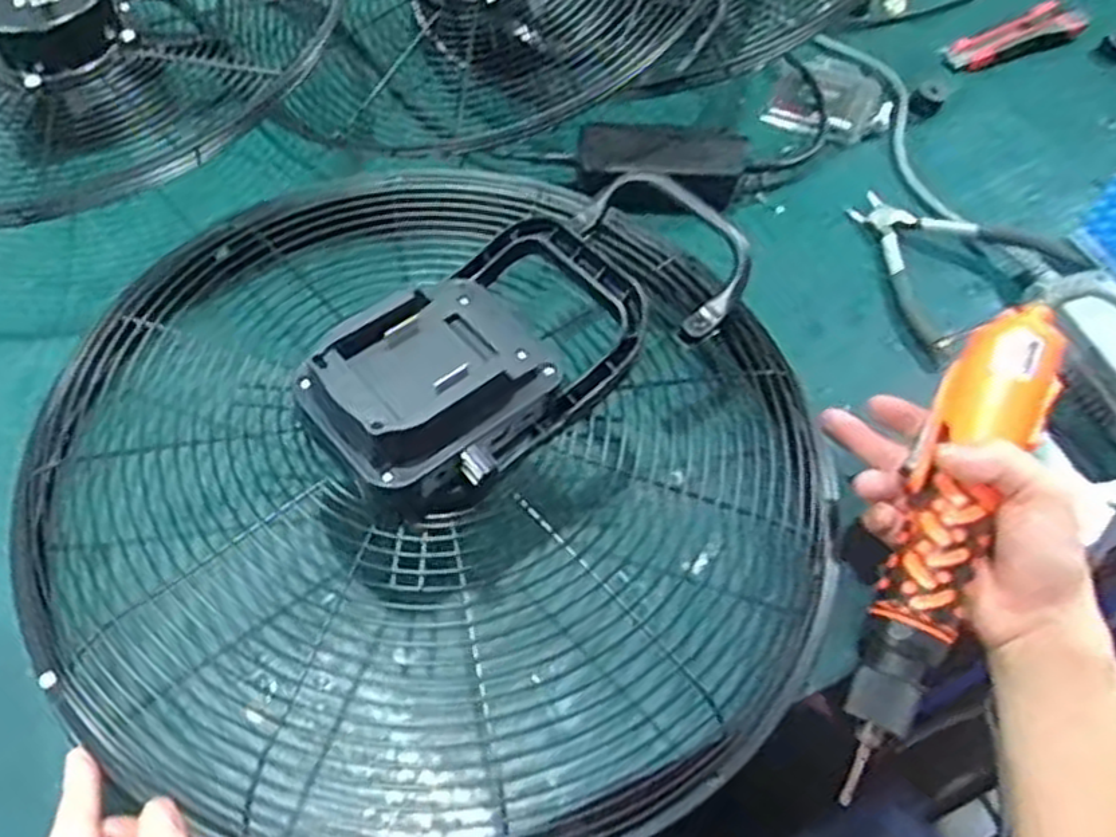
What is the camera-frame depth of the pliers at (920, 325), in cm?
60.4
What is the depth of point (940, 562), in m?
0.444
